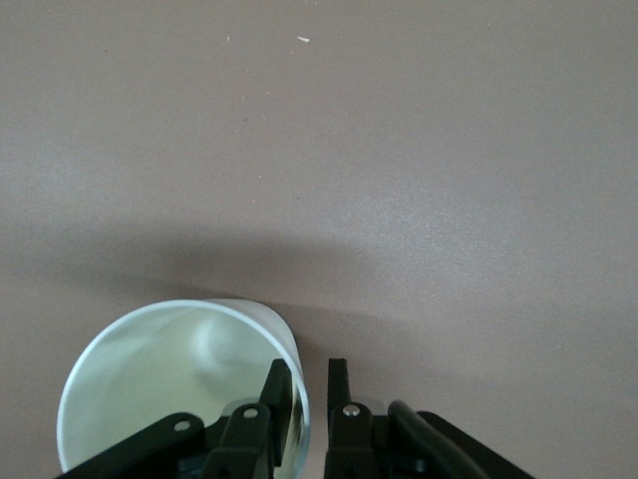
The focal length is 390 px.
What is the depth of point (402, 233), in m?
0.198
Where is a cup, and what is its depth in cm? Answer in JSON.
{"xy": [191, 356], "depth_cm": 19.2}
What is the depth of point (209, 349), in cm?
19.7
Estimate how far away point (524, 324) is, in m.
0.197
